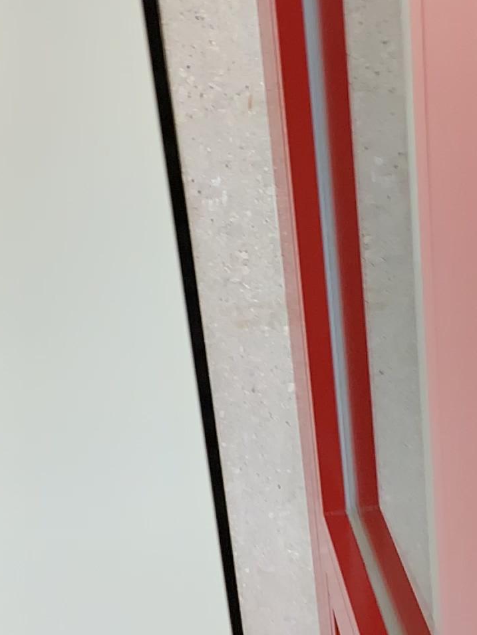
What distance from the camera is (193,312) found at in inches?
44.6

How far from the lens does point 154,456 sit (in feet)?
3.81

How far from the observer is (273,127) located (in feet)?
2.80

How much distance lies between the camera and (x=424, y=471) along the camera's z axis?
22.2 inches

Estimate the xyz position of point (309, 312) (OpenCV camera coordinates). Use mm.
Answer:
(54, -4, 814)

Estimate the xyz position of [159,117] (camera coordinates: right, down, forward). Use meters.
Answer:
(-0.08, -0.19, 1.02)

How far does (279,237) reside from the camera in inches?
35.2

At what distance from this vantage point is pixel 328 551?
0.85 m

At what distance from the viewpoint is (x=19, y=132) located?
1028 mm

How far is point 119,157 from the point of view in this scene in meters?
1.04

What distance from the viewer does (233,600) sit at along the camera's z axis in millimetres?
1111

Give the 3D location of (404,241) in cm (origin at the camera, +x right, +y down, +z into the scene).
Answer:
(15, -7, 95)
